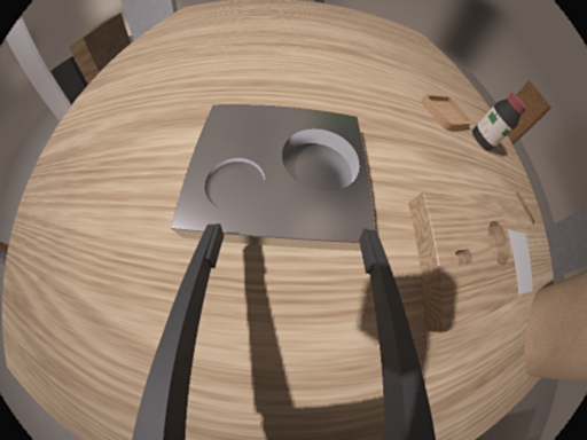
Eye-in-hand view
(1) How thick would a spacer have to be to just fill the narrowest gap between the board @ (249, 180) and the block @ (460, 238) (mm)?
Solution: 43 millimeters
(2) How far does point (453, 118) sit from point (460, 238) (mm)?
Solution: 199 millimeters
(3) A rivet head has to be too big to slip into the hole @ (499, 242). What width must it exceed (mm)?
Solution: 42 millimeters
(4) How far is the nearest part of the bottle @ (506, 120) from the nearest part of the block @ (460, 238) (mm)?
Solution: 115 millimeters
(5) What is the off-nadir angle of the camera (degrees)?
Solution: 22°
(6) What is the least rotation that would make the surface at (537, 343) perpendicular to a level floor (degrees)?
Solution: 5°
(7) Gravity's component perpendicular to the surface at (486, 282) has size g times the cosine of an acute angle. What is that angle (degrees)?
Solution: 0°
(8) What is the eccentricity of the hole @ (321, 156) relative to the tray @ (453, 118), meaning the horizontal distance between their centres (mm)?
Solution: 231 millimeters
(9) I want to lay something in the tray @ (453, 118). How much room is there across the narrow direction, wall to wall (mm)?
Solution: 49 millimeters
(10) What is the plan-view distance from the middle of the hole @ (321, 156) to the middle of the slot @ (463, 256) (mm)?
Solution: 125 millimeters
